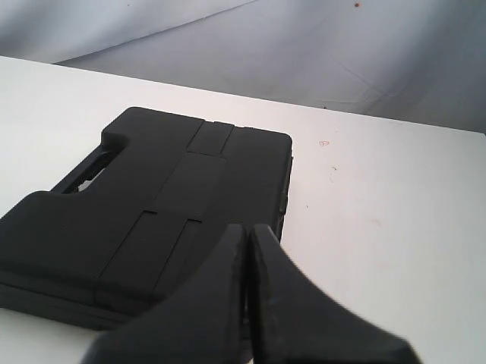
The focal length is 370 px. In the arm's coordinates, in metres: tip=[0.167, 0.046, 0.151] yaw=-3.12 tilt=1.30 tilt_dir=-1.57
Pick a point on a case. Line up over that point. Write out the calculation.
Case: pixel (151, 212)
Spot straight below the gripper: below the picture
Error right in the picture ≈ -0.063 m
Error up in the picture ≈ 0.144 m
Picture right, in the arm's axes = (cos(yaw), sin(yaw)) = (cos(-3.12), sin(-3.12)) = (-1.000, -0.022)
Picture up, in the arm's axes = (-sin(yaw), cos(yaw)) = (0.022, -1.000)
Move = error right × picture right + error up × picture up = -0.063 × (-1.000, -0.022) + 0.144 × (0.022, -1.000) = (0.066, -0.143) m
Target = tip + move = (0.167, 0.046) + (0.066, -0.143) = (0.233, -0.097) m
Distance to move = √(0.066² + (-0.143)²) = 0.157 m
Lined up already (within 0.02 m)? 0.157 ≥ 0.02, so no
